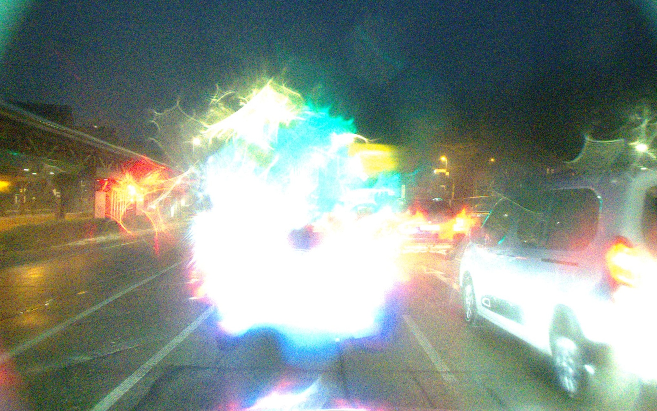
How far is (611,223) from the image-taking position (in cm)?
376

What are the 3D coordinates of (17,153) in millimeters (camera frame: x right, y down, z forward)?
(-12171, -1791, 21284)

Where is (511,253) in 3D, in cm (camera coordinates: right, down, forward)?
(188, 52, 584)

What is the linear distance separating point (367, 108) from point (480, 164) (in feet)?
46.1

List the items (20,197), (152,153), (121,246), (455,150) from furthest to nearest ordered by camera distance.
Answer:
(152,153), (20,197), (455,150), (121,246)

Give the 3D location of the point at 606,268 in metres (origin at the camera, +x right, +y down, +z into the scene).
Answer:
(1.93, 0.45, 3.90)

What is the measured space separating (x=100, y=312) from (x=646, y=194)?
22.4 ft

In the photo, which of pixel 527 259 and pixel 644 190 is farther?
pixel 527 259

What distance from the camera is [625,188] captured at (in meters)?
3.92

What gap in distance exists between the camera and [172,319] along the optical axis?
725cm

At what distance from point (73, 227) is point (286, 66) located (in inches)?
755

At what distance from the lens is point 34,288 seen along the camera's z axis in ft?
33.1

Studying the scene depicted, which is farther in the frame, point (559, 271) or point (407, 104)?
point (407, 104)

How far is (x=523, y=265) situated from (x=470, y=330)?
181 cm

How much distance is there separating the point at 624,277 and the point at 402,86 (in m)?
45.1

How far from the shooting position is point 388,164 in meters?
48.5

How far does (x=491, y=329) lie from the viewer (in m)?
6.91

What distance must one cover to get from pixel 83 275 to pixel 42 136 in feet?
45.4

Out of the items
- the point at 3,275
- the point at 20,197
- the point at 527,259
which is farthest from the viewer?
the point at 20,197

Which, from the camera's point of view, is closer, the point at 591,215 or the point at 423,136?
the point at 591,215

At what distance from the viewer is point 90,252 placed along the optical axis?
57.7ft

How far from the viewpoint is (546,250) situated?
5.04 meters

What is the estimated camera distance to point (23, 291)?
31.6ft
